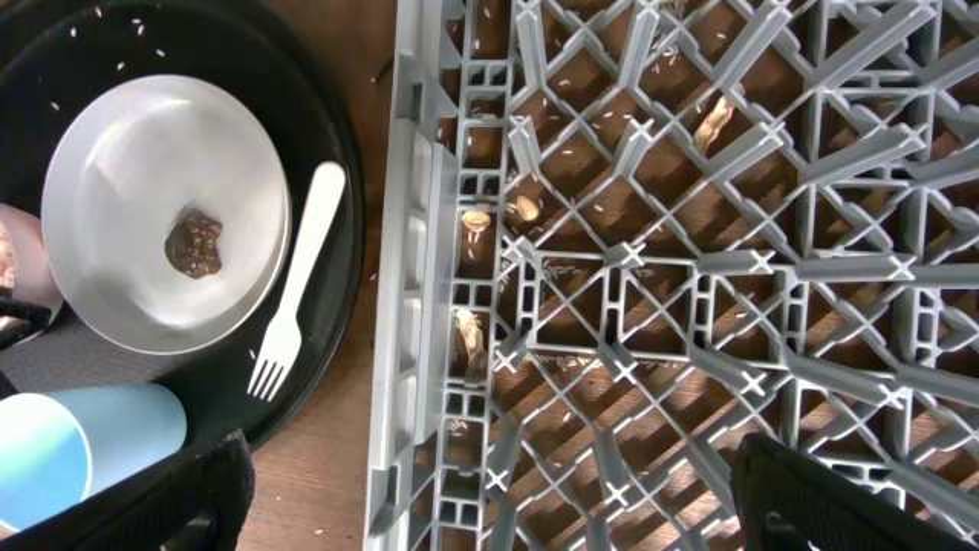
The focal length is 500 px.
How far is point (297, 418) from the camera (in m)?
0.338
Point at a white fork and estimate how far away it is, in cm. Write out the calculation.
Position in the image: (283, 337)
Edges: (264, 398), (336, 165)
Size in pixels = √((336 − 264)² + (398 − 165)²) = 244 px
Actual size ≈ 16.3 cm
Distance = focal length × actual size / size in pixels = 500 × 16.3 / 244 = 33.4 cm
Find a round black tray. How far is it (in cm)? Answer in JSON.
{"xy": [222, 40], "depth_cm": 34.6}
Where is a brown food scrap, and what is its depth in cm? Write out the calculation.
Position in the image: (191, 242)
Edges: (182, 273), (213, 219)
Size in pixels = √((213 − 182)² + (273 − 219)²) = 62 px
Actual size ≈ 4.3 cm
Distance = focal length × actual size / size in pixels = 500 × 4.3 / 62 = 34.7 cm
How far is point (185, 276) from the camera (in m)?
0.345
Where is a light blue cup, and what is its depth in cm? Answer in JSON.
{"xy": [86, 435], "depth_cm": 26.4}
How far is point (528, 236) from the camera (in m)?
0.309
